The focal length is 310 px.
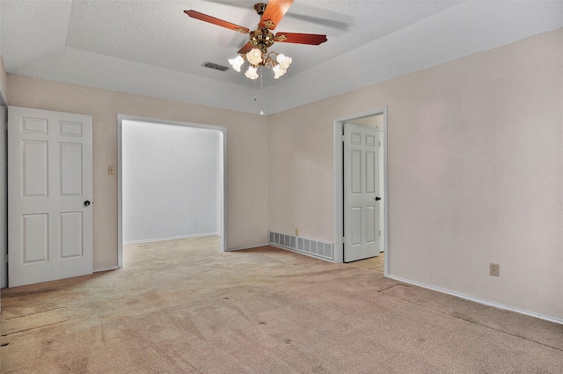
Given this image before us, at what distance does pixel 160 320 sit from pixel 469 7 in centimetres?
392

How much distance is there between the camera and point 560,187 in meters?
2.62

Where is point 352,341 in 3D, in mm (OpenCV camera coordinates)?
(535, 1163, 2352)

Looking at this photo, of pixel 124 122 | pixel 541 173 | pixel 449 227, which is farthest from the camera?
pixel 124 122

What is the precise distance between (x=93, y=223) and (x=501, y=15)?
5.14m

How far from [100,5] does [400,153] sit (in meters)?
3.52

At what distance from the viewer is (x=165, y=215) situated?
265 inches

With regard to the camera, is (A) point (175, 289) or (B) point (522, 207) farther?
(A) point (175, 289)

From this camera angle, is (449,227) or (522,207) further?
(449,227)

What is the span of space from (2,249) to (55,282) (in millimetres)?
670

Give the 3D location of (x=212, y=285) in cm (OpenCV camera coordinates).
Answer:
(-81, 116, 365)

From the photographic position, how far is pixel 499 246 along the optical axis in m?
2.97

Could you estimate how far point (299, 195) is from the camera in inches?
210

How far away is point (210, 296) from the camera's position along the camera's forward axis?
330 centimetres

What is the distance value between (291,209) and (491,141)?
3.20 metres

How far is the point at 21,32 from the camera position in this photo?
2867mm

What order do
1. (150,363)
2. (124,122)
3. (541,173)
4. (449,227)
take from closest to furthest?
(150,363) < (541,173) < (449,227) < (124,122)

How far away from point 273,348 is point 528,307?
7.68 ft

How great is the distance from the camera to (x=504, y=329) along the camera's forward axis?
2.53 m

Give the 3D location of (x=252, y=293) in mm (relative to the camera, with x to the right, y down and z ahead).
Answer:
(-319, 1154, 3375)

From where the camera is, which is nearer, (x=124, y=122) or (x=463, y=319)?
(x=463, y=319)

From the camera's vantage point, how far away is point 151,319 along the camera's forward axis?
273 cm

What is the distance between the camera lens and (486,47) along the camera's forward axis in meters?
3.02
